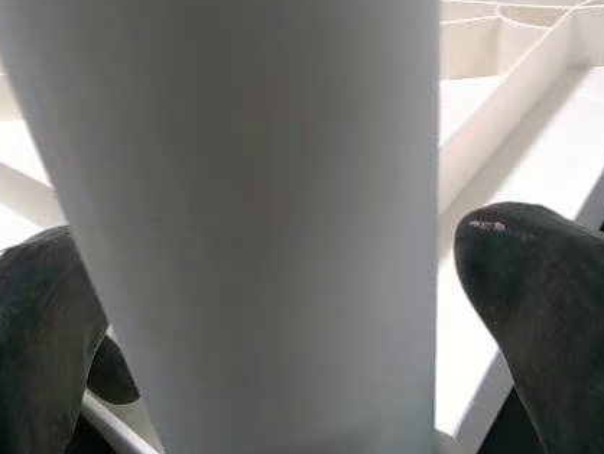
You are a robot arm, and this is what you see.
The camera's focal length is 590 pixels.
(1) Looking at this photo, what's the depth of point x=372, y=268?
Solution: 5.9 centimetres or so.
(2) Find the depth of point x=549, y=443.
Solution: Approximately 8.1 centimetres.
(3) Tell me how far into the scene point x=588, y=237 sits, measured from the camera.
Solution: 8.1 centimetres.
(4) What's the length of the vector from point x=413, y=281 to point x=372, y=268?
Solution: 0.6 centimetres or so.
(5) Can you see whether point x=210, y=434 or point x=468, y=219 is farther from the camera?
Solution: Point x=468, y=219 is further.
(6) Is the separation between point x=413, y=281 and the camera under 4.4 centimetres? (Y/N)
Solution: N
